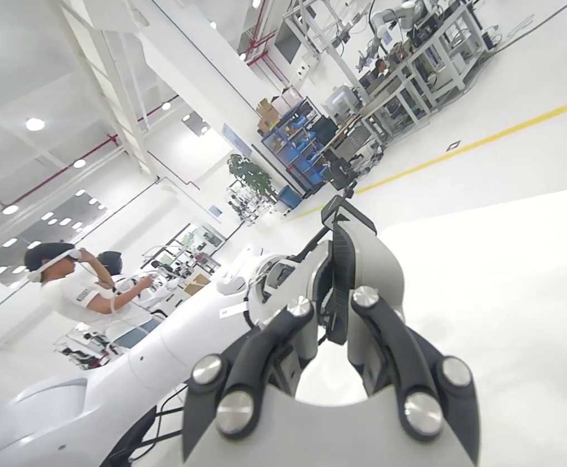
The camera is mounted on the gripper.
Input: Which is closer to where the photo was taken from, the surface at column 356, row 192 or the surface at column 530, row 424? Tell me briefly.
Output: the surface at column 530, row 424
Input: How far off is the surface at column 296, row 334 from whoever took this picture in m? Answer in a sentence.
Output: The depth is 0.08 metres.
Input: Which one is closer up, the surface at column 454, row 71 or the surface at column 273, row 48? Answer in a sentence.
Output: It looks like the surface at column 454, row 71 is nearer.
